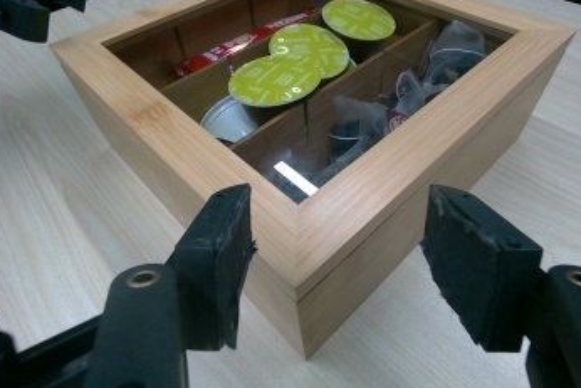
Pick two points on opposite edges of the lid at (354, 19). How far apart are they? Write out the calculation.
True size ≈ 5.2 cm
Edge pixels: (324, 19), (393, 19)
Apparent size = 393 - 324 = 69 px
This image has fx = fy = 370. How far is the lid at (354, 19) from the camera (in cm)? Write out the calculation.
Distance from the camera = focal length × true size / apparent size = 370 × 5.2 / 69 = 27.9 cm
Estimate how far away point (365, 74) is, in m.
0.22
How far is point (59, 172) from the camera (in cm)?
27.7
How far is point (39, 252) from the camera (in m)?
0.23
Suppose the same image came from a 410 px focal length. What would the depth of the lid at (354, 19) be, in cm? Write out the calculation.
Distance from the camera = focal length × true size / apparent size = 410 × 5.2 / 69 = 30.9 cm
